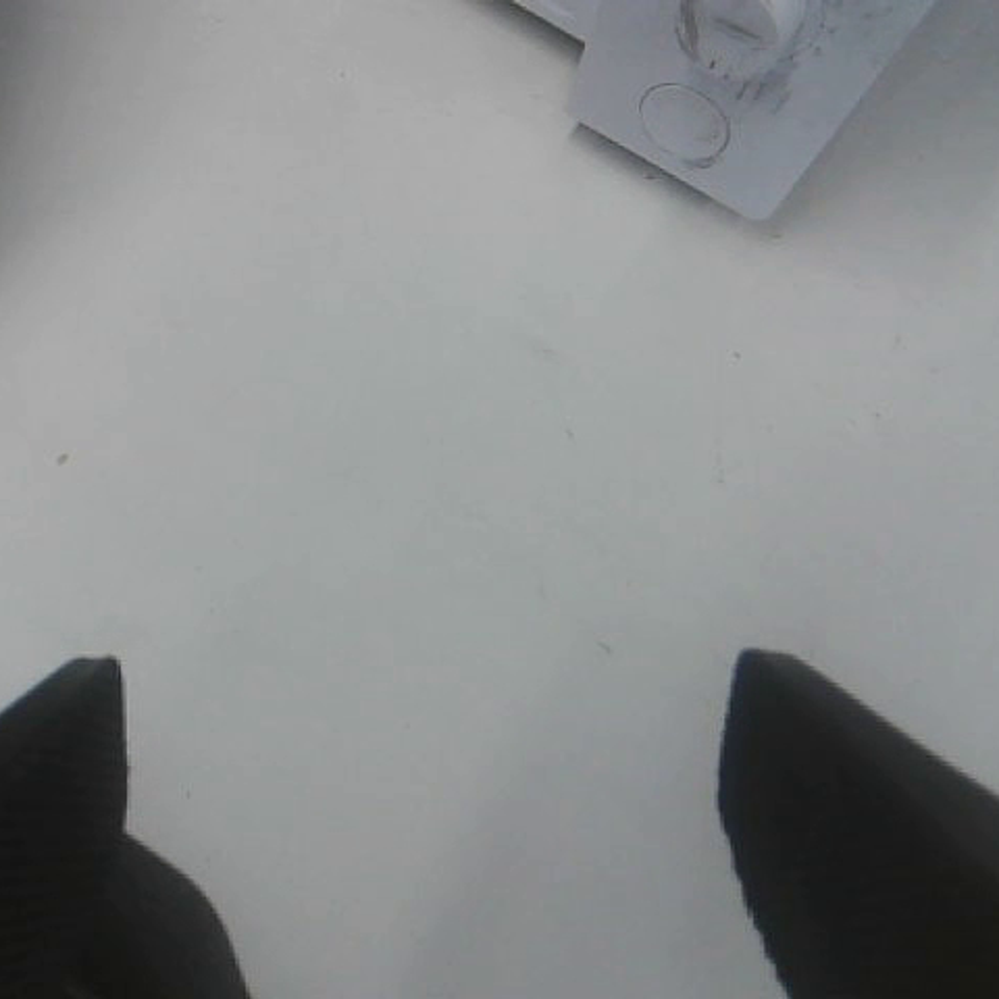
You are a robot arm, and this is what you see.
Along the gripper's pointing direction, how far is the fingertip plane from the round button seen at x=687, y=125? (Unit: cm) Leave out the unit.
30.6

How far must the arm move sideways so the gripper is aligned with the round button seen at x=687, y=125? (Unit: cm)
10.4 right

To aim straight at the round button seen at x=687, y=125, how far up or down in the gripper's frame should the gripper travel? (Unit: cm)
5.0 up

